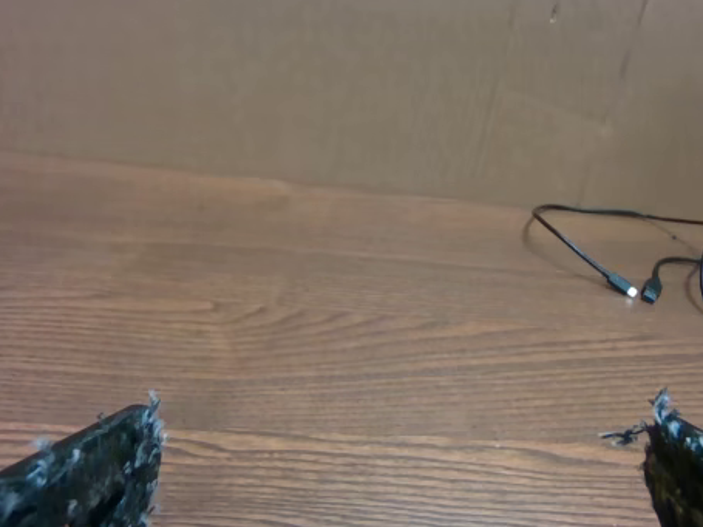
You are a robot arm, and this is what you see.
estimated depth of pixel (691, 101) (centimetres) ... 55
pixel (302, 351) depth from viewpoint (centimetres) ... 36
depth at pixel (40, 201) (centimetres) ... 52
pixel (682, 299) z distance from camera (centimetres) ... 47
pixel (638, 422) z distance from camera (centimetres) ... 33
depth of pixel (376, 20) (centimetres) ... 53
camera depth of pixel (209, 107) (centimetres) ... 58
